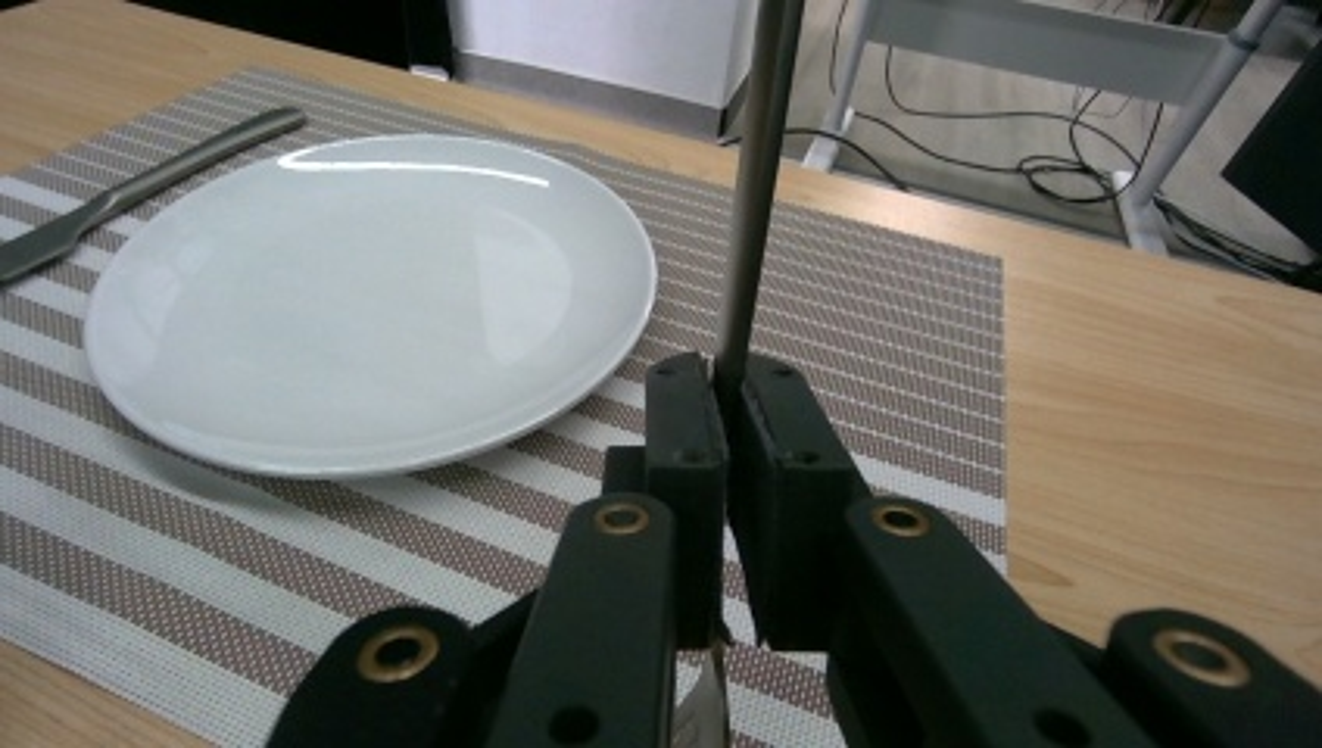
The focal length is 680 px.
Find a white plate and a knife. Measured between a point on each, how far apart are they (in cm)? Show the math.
White plate: at (378, 303), depth ≈ 26.4 cm
Knife: at (48, 241), depth ≈ 27.3 cm
Difference in the image plane ≈ 14.1 cm
Depth difference = 27.3 − 26.4 = 0.9 cm
Total distance = √(difference in the image plane² + depth difference²) = √(14.1² + 0.9²) = 14.1 cm
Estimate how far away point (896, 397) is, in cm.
25.5
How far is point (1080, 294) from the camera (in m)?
0.311
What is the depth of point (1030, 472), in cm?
23.6
